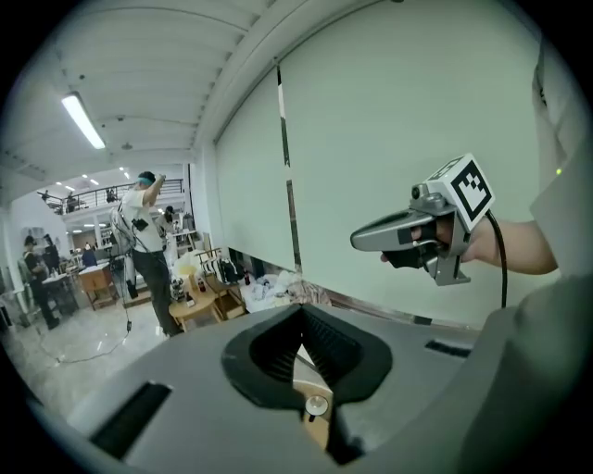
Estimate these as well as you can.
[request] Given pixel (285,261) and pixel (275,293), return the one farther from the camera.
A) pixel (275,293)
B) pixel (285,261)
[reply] B
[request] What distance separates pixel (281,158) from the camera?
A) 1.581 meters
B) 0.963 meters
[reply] B
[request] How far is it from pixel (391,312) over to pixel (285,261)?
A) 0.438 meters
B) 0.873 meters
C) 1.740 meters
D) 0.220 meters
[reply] B
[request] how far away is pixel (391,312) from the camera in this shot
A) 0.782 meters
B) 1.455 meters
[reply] A
